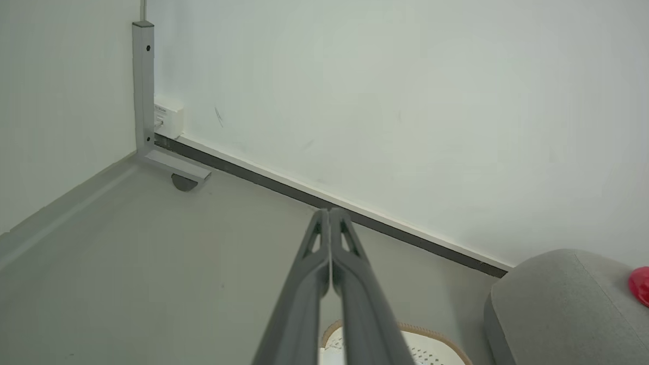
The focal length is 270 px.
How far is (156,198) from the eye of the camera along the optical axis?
0.68 m

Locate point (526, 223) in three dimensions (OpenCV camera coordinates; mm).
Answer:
(625, 126, 797)

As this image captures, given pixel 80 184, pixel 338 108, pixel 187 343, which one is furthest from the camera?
pixel 338 108

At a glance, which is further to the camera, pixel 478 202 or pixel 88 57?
pixel 478 202

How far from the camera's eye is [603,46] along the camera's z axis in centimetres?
55.1

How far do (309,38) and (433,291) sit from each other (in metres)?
0.76

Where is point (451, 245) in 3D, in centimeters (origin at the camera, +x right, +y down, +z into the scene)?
(42.6, 21.0, 86.8)

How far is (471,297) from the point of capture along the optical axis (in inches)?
31.11

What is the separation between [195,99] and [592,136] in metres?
1.05

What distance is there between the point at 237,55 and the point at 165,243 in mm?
486

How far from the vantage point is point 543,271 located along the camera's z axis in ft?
1.86

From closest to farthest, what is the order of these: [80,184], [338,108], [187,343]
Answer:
1. [187,343]
2. [80,184]
3. [338,108]

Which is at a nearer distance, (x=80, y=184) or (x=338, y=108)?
(x=80, y=184)

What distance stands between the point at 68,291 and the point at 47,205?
165 millimetres

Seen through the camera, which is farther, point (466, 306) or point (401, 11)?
point (466, 306)

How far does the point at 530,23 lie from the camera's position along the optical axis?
55.4cm

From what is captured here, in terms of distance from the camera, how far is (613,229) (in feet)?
2.50

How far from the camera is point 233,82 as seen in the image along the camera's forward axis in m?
0.71

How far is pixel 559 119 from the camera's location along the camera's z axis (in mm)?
639

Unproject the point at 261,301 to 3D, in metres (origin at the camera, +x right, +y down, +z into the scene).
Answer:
(-0.137, 0.258, 0.559)

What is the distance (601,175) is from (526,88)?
352mm

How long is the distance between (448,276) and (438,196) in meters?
0.27

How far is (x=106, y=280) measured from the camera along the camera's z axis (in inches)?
18.82
